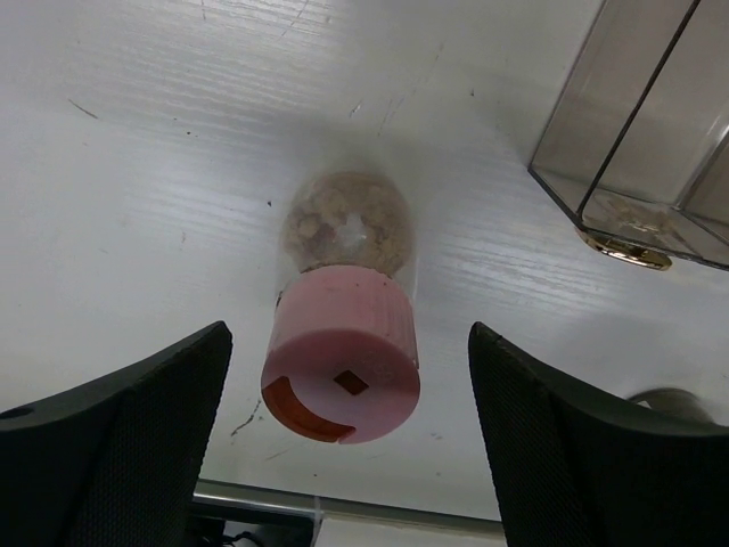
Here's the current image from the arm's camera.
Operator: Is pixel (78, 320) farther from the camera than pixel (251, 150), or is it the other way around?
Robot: Pixel (78, 320)
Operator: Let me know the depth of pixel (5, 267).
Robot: 22.9 centimetres
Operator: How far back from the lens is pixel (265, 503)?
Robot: 32.7 centimetres
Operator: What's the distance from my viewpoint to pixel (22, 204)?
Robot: 21.1 centimetres
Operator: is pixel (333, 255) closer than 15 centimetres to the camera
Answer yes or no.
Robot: No
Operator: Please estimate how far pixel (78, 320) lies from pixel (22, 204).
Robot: 6.9 centimetres
